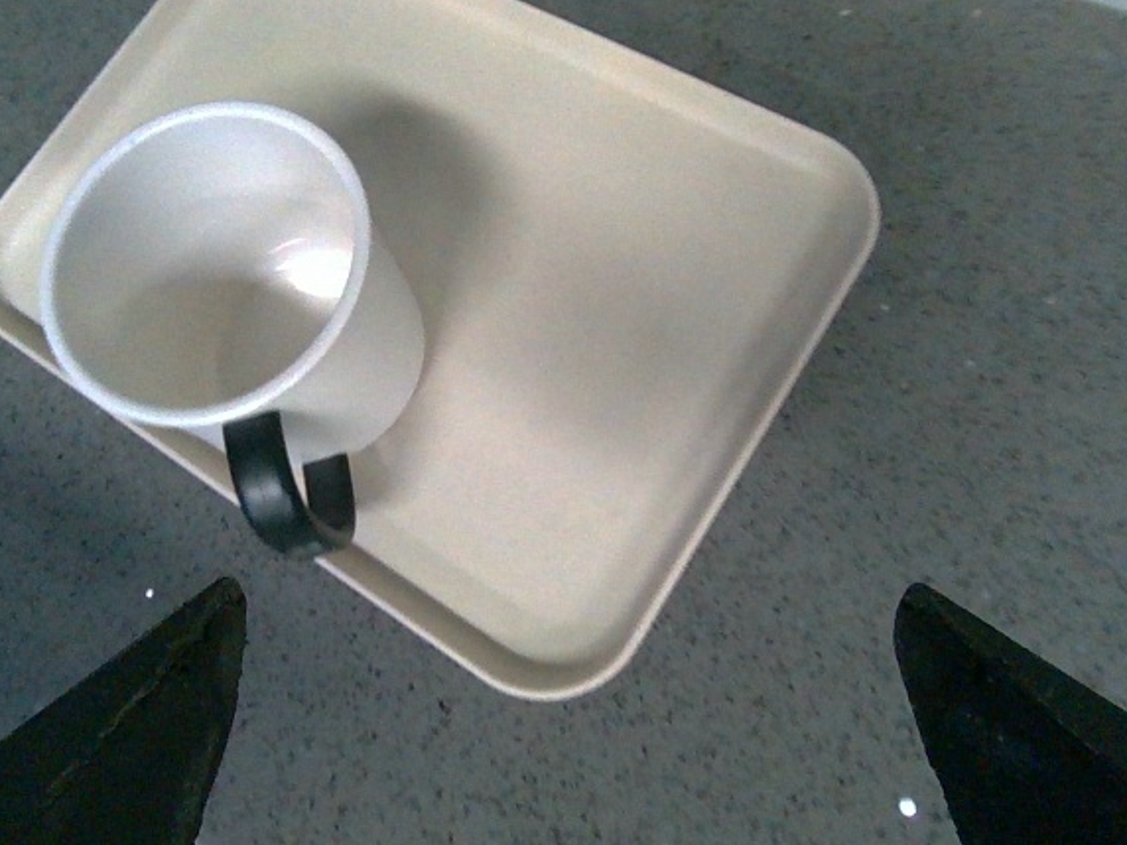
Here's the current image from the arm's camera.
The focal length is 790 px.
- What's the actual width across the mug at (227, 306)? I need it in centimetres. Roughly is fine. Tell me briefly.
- The breadth of the mug at (227, 306) is about 8cm.
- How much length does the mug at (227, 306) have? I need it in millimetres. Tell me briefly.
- The estimate for the length of the mug at (227, 306) is 116mm.
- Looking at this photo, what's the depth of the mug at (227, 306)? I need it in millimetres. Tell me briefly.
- The estimated depth of the mug at (227, 306) from the camera is 295mm.
